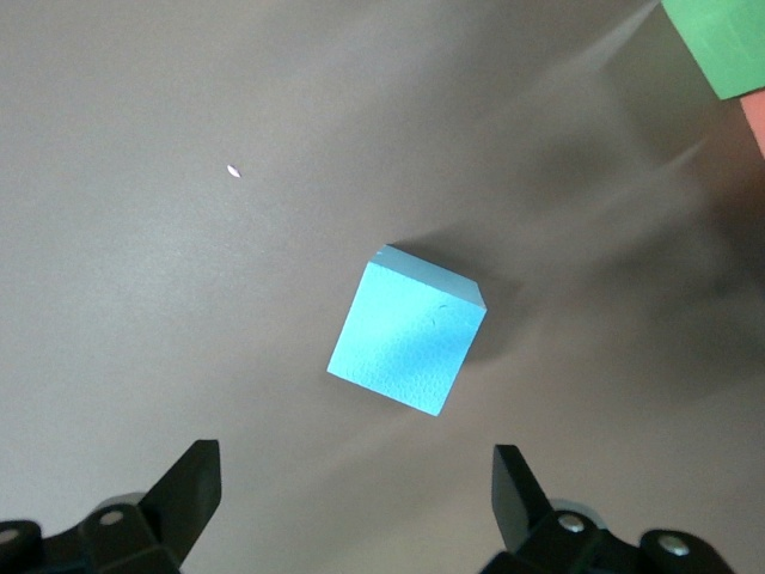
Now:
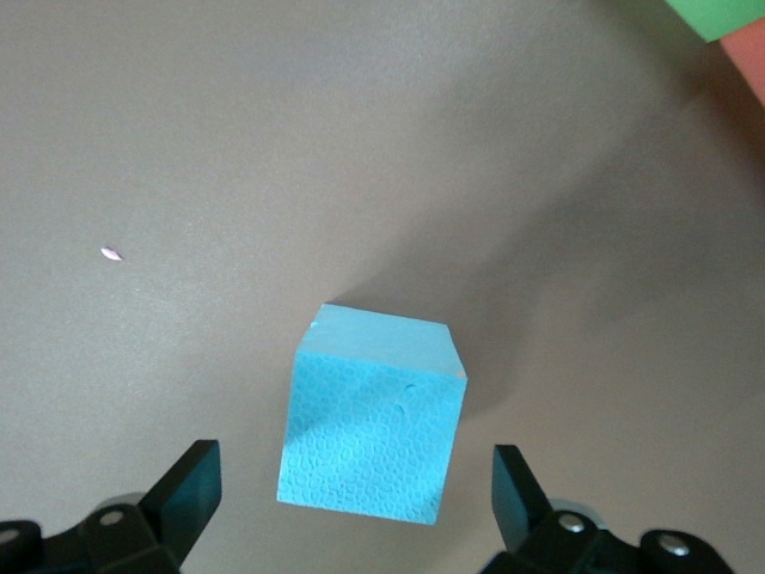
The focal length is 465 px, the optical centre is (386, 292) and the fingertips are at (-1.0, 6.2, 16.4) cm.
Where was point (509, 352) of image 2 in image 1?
[521, 314]
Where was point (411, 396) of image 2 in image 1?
[443, 314]
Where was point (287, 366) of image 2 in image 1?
[351, 283]
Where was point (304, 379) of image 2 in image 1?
[368, 285]
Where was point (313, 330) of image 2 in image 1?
[379, 256]
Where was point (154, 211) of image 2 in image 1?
[274, 145]
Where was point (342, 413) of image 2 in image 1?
[390, 315]
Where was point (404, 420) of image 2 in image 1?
[434, 330]
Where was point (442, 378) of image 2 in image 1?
[468, 305]
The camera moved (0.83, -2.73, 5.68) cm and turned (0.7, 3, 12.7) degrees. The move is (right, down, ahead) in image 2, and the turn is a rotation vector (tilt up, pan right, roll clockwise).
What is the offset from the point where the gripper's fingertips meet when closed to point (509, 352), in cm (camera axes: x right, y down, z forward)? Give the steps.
In image 1: (521, 314)
Lens distortion: small
Without the rotation = (521, 314) rotated by (-0.7, -3, -12.7) degrees = (497, 292)
Parallax in y = 292 - 352 = -60 px
Pixels from centre = 292 - 292 = 0 px
Depth = (focal length * move down - pixels from centre * move ahead) / parallax = (465 * (-2.73) - 0 * 5.68) / (-60) = (-1269.45 - 0) / (-60) = -1269.45 / (-60) = 21.2 cm
Right of the camera = (x - centre x) * depth / focal length = (509 - 386) * 21.2 / 465 = 5.6 cm
Down from the camera = (y - centre y) * depth / focal length = (352 - 292) * 21.2 / 465 = 2.7 cm
Offset = (right, down, depth) - fingertips = (5.6, 2.7, 21.2) - (-1.0, 6.2, 16.4) = (6.6, -3.5, 4.8) cm
Is that point where the fingertips would close? no
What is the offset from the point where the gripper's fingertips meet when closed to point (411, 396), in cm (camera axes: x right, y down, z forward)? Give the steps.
In image 1: (443, 314)
Lens distortion: small
Without the rotation = (443, 314) rotated by (-0.7, -3, -12.7) degrees = (423, 309)
Parallax in y = 309 - 396 = -87 px
Pixels from centre = 309 - 292 = 17 px
Depth = (focal length * move down - pixels from centre * move ahead) / parallax = (465 * (-2.73) - 17 * 5.68) / (-87) = (-1269.45 - 96.56) / (-87) = -1366.01 / (-87) = 15.7 cm
Right of the camera = (x - centre x) * depth / focal length = (411 - 386) * 15.7 / 465 = 0.8 cm
Down from the camera = (y - centre y) * depth / focal length = (396 - 292) * 15.7 / 465 = 3.5 cm
Offset = (right, down, depth) - fingertips = (0.8, 3.5, 15.7) - (-1.0, 6.2, 16.4) = (1.8, -2.7, -0.7) cm
Is that point where the fingertips would close? no
